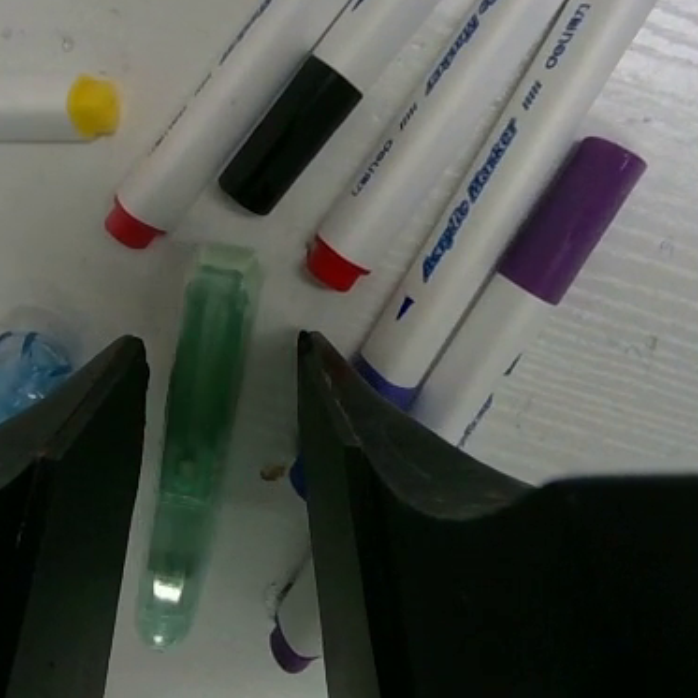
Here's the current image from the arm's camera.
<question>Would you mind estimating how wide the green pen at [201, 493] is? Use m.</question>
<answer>Approximately 0.013 meters</answer>
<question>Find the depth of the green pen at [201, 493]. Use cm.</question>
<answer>Approximately 15.3 centimeters</answer>
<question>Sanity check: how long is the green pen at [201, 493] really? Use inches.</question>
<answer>Approximately 3.5 inches</answer>
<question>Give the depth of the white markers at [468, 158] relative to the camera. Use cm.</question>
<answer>Approximately 13.8 centimeters</answer>
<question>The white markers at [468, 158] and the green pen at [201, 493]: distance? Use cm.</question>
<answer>Approximately 8.6 centimeters</answer>
